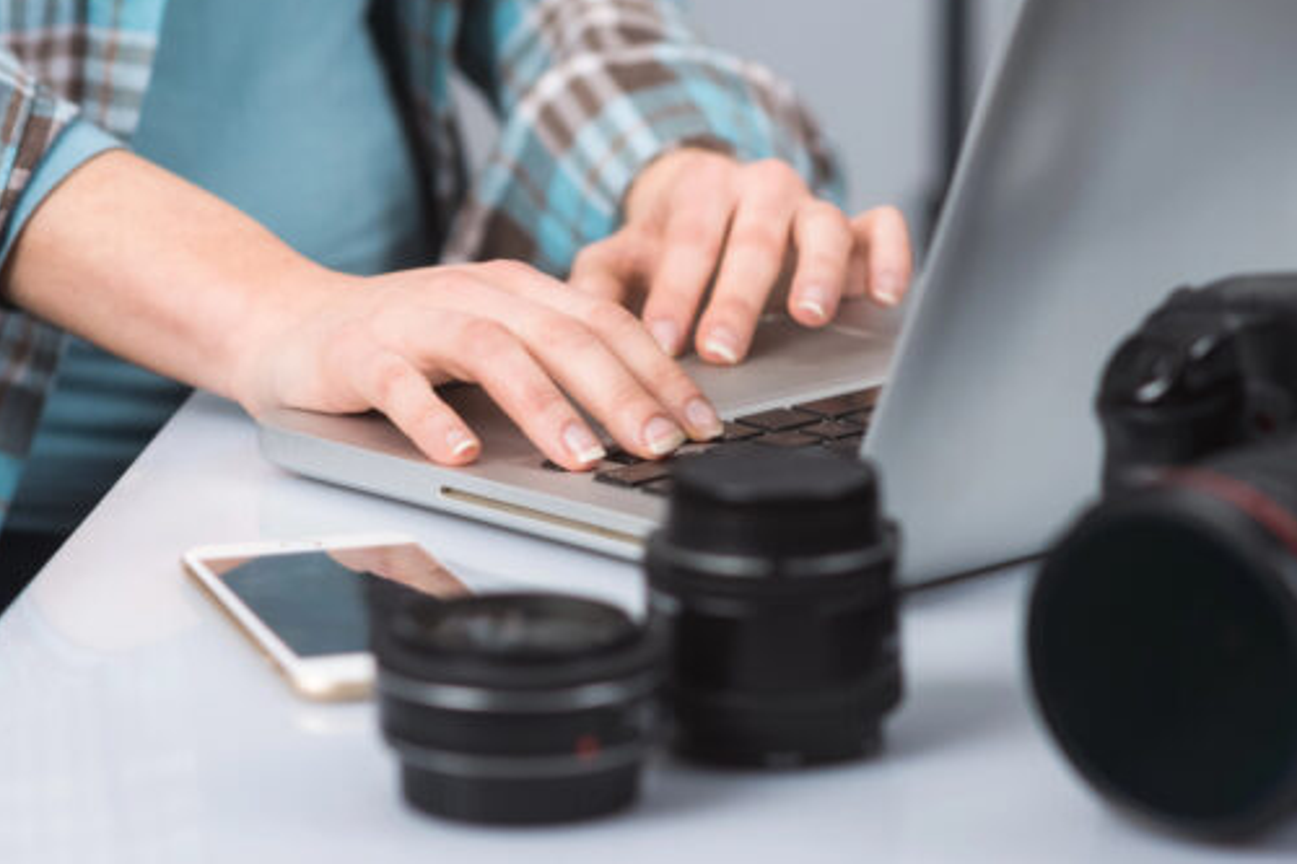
**Question:** Quick one: the detached camera lens at (776, 608) nearer the lens than the laptop keyboard?
a) Yes
b) No
**Answer:** a

**Question:** Can you estimate how far the large camera lens at (1267, 613) is from the white smartphone at (315, 600)?
a) 11cm
b) 32cm
c) 19cm
d) 6cm
**Answer:** b

**Question:** Find the depth of the surface at (1153, 271).
a) 180cm
b) 94cm
**Answer:** b

**Question:** Estimate the distance from the camera to the white smartphone.
a) 28cm
b) 97cm
c) 15cm
d) 52cm
**Answer:** b

**Question:** Camera-to-large camera lens at (1267, 613) range?
a) 78cm
b) 144cm
c) 43cm
d) 23cm
**Answer:** a

**Question:** Does the surface at (1088, 81) sit beyond the 210cm mark from the camera?
a) Yes
b) No
**Answer:** b

**Question:** Could you estimate how far the surface at (1184, 364) is from the camera?
a) 173cm
b) 87cm
**Answer:** b

